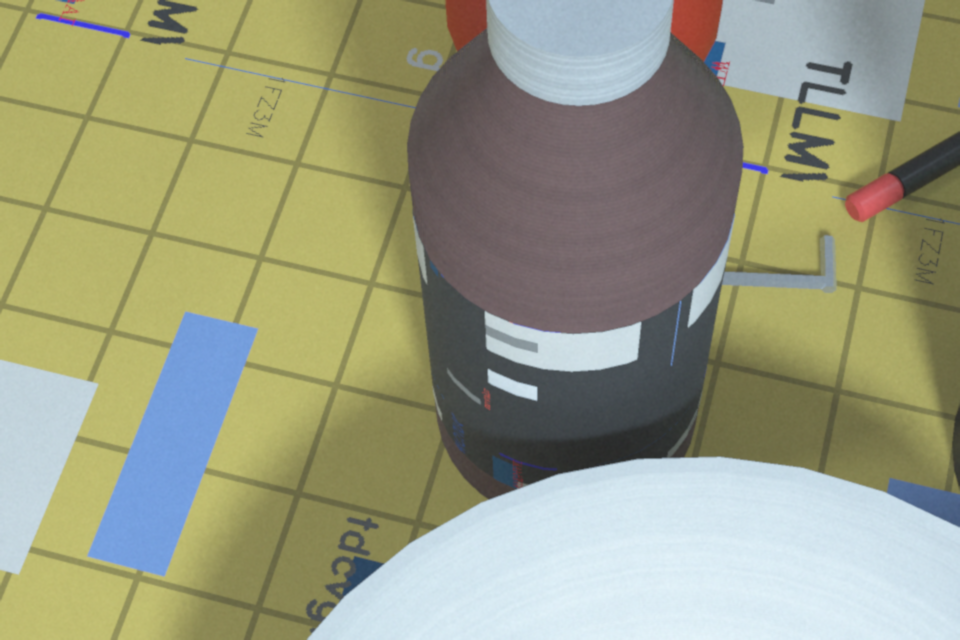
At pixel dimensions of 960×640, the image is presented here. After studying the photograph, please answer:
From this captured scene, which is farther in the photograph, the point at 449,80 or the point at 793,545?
the point at 793,545

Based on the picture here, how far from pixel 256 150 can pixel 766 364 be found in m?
0.139

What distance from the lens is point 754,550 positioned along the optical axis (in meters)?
0.365

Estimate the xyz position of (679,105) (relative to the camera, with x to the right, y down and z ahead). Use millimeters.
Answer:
(34, -36, 303)

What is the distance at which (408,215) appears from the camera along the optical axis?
1.460ft

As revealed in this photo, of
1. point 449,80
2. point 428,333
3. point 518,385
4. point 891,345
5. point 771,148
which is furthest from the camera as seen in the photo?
point 771,148

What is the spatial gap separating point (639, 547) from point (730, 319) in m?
0.082

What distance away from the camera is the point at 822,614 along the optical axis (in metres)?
0.367

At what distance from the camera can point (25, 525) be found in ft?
1.340

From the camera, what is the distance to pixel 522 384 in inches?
13.63

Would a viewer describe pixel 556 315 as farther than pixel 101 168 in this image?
No

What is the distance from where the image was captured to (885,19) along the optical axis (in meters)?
0.470

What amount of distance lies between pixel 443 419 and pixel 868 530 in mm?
98

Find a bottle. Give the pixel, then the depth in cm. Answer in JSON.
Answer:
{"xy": [571, 237], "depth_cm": 30.5}

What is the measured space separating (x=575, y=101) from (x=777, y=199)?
0.549 ft

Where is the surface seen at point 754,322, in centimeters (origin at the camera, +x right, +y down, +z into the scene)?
(6.5, 0.1, 42.8)

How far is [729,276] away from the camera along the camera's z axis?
16.95 inches

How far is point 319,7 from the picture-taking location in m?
0.477
